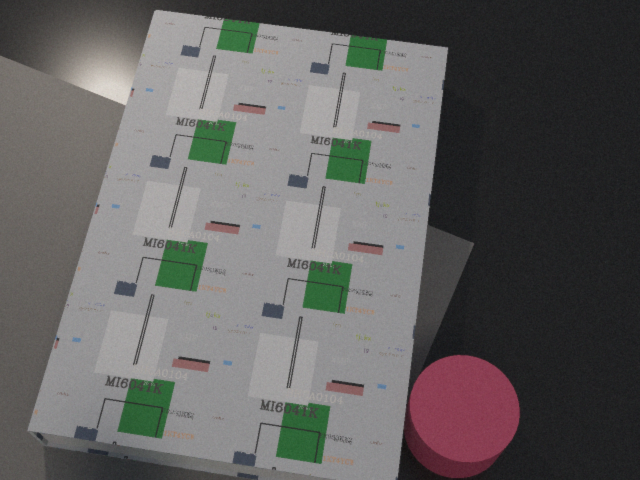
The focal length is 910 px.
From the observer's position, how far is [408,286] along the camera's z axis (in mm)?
446

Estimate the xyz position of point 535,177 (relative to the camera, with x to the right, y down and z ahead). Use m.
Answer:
(0.120, -0.035, 0.509)

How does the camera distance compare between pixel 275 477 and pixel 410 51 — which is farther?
pixel 410 51

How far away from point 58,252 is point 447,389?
217 millimetres

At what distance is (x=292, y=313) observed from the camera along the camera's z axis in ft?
1.44

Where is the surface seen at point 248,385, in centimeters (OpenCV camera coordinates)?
(-3.3, 6.7, 42.3)

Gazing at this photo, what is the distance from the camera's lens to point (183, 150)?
1.574 ft

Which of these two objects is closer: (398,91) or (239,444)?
(239,444)

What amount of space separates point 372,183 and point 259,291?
83mm

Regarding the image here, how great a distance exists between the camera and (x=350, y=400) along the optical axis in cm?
42.0

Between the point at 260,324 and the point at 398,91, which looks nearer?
the point at 260,324

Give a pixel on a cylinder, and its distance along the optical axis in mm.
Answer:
[460,416], 414 mm

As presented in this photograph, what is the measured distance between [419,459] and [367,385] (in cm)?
4.6

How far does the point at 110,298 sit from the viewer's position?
442mm

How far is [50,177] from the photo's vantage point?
0.51 m

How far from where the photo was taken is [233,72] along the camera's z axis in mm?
502

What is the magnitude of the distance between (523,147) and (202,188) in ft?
0.60

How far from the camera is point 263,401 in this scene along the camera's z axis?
420 millimetres
